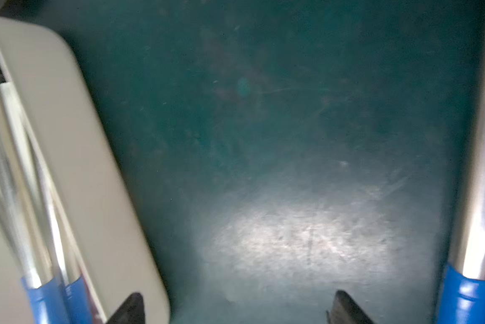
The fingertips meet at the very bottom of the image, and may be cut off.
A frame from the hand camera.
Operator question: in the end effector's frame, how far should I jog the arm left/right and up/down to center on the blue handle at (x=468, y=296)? You'd move 14.4 centimetres right and 6.4 centimetres down.
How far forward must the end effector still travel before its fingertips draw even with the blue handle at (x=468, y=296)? The blue handle at (x=468, y=296) is 5.5 centimetres ahead.
